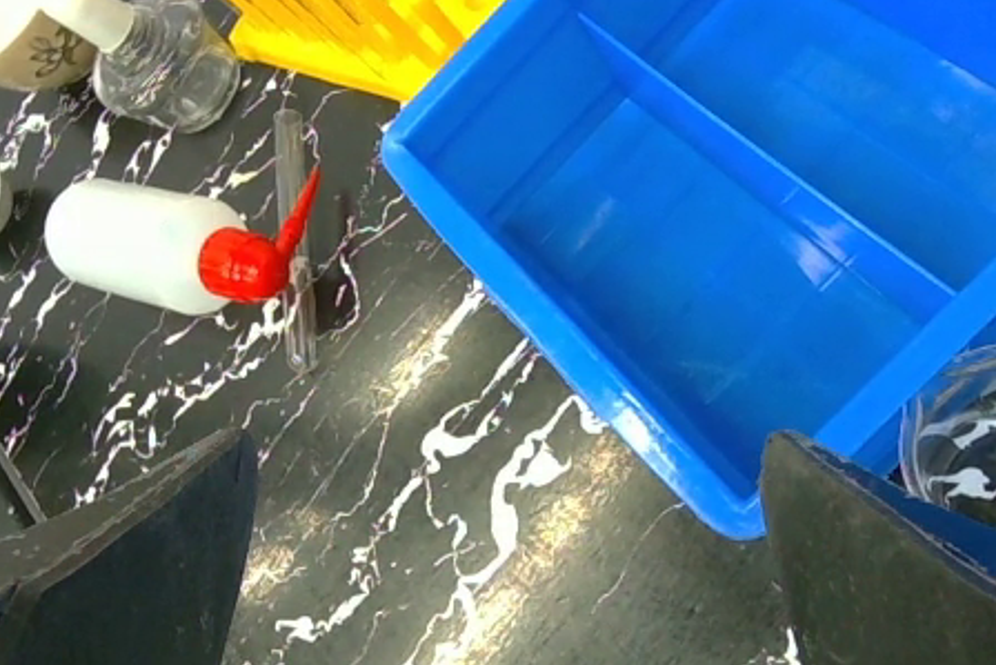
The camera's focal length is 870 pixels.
Sweeping upward from the bottom border of the picture, would the red cap at <243, 265> be reached after the bottle at <167, 72>?

no

Is it true that the test tube is anywhere but the left half of the image?

no

To place a caption next to the test tube outside the gap between the test tube and the gripper, should it sit to the left or right of the test tube?

left

